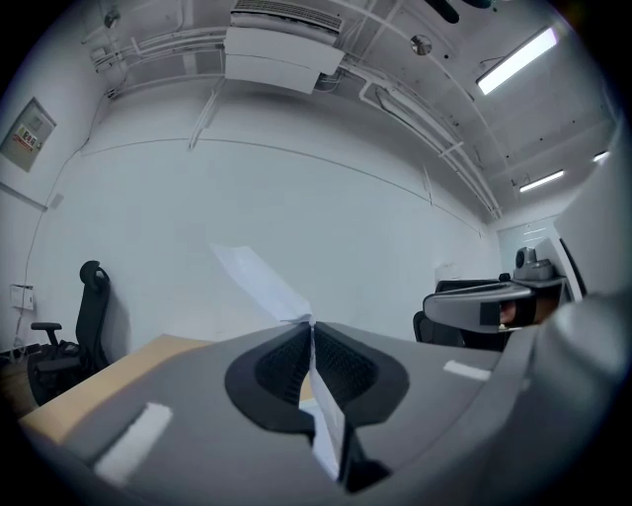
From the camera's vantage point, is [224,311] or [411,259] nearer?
[224,311]

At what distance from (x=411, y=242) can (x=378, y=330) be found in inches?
36.10

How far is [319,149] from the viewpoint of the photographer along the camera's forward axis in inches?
45.51

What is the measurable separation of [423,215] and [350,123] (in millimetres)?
1410

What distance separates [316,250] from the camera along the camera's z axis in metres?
0.986

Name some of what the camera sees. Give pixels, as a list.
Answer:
- sheet (260,277)

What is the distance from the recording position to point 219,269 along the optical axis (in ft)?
2.517

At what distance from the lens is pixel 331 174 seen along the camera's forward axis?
1144 mm

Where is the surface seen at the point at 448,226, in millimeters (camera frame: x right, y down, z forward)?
(2066, -369, 1819)

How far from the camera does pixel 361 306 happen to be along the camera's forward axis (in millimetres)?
1035

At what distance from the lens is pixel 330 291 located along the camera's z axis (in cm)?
97.3

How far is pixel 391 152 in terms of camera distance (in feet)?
5.151

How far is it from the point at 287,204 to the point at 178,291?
2.837 ft

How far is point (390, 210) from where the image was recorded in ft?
4.337

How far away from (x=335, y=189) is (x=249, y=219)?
69.2cm

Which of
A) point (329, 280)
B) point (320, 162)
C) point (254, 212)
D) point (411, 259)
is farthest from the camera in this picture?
point (411, 259)

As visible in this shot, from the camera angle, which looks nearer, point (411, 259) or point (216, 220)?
point (216, 220)

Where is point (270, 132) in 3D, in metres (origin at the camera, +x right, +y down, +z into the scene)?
(-0.365, -0.978, 1.020)
